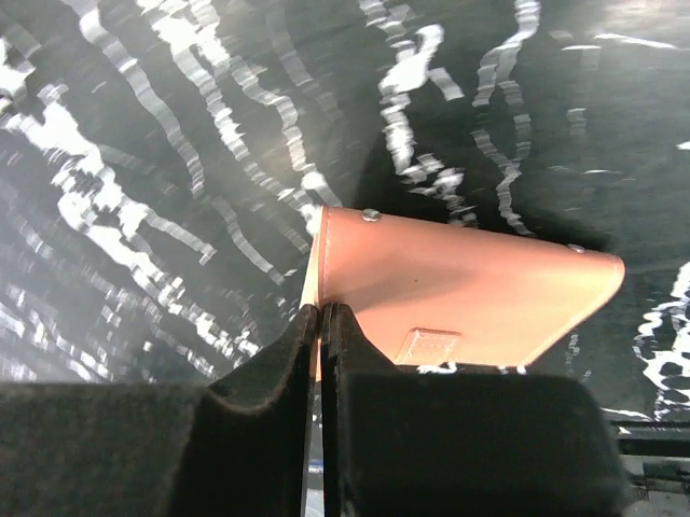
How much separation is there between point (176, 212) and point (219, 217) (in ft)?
0.080

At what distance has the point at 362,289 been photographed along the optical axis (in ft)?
0.482

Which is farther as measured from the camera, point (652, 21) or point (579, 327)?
point (579, 327)

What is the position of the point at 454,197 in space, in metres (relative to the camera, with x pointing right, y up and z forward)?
(0.040, 0.024, 0.157)

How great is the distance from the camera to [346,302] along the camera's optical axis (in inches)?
5.93

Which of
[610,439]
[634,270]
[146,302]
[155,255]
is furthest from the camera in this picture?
[146,302]

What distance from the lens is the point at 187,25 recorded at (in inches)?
5.62

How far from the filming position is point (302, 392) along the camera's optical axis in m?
0.097

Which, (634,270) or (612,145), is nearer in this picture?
(612,145)

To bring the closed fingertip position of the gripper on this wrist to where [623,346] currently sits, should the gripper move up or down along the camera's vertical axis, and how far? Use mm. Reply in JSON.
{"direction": "down", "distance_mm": 19}

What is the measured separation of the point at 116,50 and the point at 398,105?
0.108 meters

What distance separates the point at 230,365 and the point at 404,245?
204 millimetres

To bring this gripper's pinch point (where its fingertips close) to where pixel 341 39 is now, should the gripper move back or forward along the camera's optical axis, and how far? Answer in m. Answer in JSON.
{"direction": "back", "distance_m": 0.018}

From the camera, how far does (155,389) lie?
0.033 meters

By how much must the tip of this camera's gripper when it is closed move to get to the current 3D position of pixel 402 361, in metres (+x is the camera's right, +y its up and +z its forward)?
(0.032, -0.026, 0.032)

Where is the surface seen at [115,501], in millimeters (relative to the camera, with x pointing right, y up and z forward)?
(-15, -16, 28)

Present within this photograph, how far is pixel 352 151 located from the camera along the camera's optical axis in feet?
0.514

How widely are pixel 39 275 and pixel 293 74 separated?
0.837 ft

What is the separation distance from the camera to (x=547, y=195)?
0.479 feet

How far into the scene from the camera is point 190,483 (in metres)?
0.035

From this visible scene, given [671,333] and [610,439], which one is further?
[671,333]

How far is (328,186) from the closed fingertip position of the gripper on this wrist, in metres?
0.052

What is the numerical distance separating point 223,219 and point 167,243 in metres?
0.046

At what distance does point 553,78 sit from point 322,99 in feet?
0.238

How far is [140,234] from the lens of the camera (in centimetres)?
22.7

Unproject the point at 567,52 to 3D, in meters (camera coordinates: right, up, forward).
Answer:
(0.062, 0.058, 0.117)

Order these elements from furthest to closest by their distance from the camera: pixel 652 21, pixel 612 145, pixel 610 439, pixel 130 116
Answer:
pixel 130 116
pixel 612 145
pixel 652 21
pixel 610 439
